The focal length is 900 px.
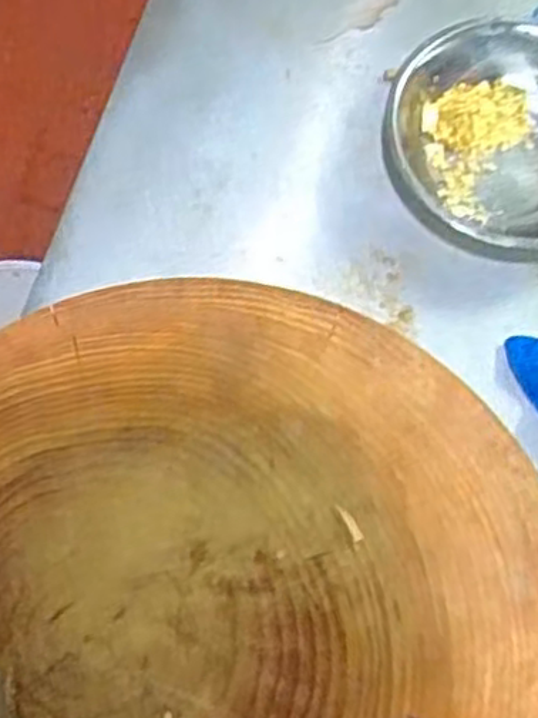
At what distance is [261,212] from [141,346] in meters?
0.176

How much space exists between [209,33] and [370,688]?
0.472 meters

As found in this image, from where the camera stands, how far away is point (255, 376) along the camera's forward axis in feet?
1.588

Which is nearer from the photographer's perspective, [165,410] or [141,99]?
[165,410]

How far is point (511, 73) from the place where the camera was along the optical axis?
64.0cm

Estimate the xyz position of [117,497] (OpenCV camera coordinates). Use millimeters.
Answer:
(-79, 72, 457)

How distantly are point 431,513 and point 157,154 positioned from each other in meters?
0.323

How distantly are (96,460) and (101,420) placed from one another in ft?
0.071

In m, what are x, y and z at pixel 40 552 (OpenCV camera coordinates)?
(-0.116, 0.098, 0.445)

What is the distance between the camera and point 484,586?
450mm

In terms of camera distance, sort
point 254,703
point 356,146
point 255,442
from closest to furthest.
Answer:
1. point 254,703
2. point 255,442
3. point 356,146

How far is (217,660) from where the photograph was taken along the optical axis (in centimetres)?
43.4

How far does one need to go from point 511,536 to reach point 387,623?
78 millimetres

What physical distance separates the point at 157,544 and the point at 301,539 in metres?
0.073

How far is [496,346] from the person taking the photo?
599 millimetres

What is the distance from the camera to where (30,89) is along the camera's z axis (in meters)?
1.612

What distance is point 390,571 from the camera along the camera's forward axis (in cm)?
45.1

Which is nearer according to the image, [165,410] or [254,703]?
[254,703]

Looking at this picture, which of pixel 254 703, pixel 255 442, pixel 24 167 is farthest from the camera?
pixel 24 167

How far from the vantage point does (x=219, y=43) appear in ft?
2.181

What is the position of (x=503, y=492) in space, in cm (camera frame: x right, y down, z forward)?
(12.1, 6.9, 46.7)

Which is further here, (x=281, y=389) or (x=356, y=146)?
(x=356, y=146)

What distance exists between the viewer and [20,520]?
450 mm
